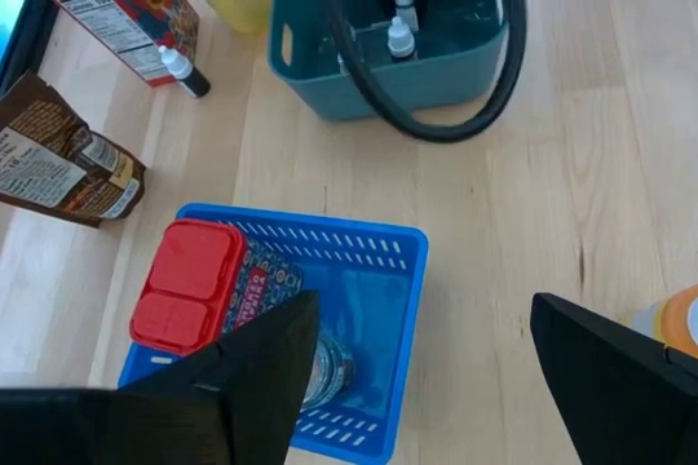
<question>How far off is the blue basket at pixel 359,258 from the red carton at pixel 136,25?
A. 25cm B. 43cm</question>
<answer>A</answer>
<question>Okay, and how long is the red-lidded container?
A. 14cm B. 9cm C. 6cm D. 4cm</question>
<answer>C</answer>
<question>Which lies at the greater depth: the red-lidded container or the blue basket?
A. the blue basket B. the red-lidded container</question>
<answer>A</answer>
